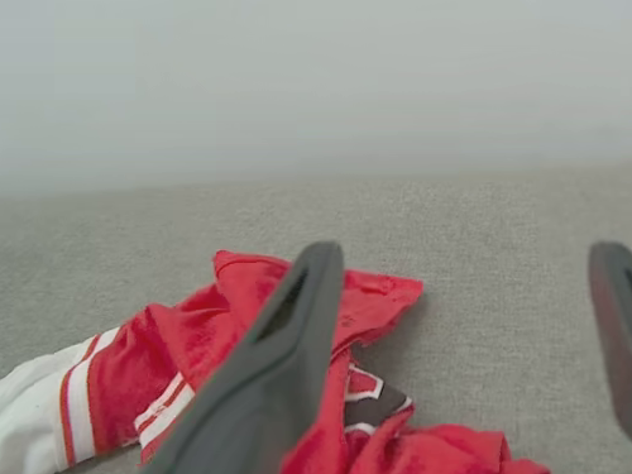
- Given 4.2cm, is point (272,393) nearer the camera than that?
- no
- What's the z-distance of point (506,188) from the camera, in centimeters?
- 43.8cm
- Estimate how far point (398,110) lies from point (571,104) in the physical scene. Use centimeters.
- 17.8cm
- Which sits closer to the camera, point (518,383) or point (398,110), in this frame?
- point (518,383)
